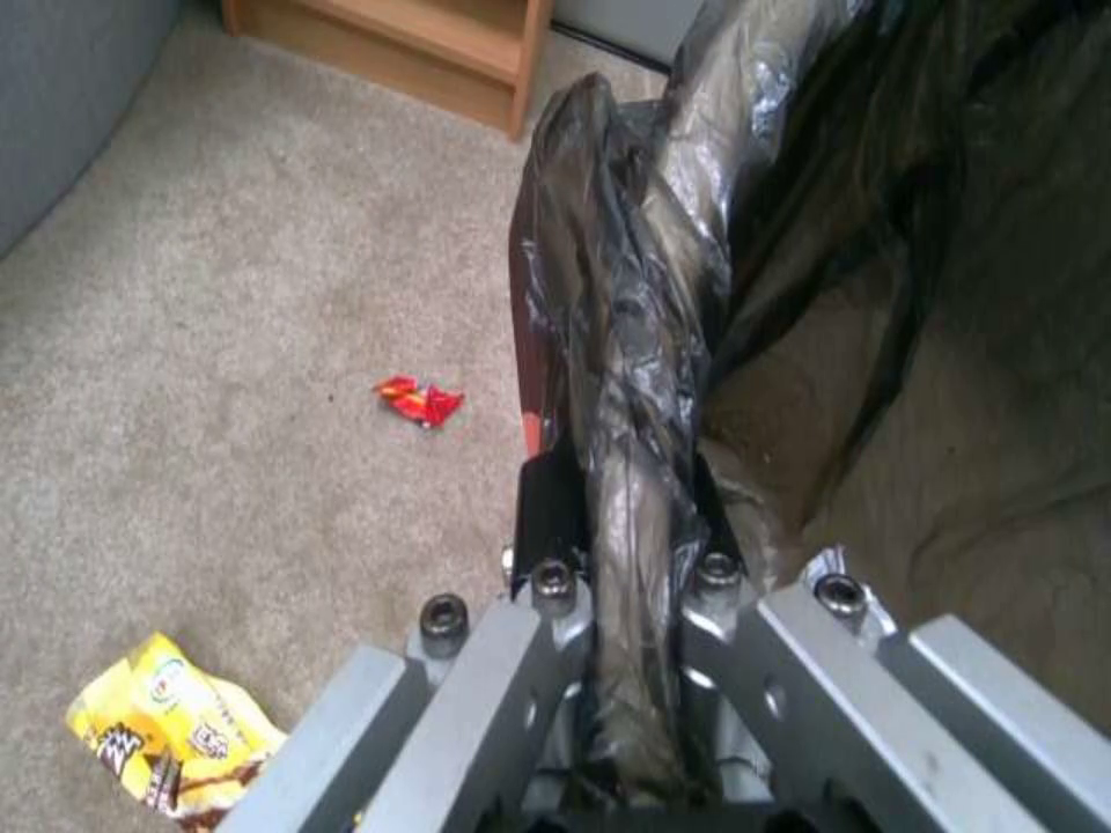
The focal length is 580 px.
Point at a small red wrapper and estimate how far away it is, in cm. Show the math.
Location: (419, 399)
Edge pixels: (375, 387), (453, 413)
Size in the image = √((453 − 375)² + (413 − 387)²) = 82 px
Real size ≈ 7.0 cm
Distance from the camera = focal length × real size ÷ size in the image = 580 × 7.0 ÷ 82 = 49.5 cm
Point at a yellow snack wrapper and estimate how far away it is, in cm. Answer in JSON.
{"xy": [174, 729], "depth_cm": 33.7}
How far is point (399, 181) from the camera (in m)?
0.675
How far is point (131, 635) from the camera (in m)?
0.366
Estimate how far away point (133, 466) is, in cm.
41.6
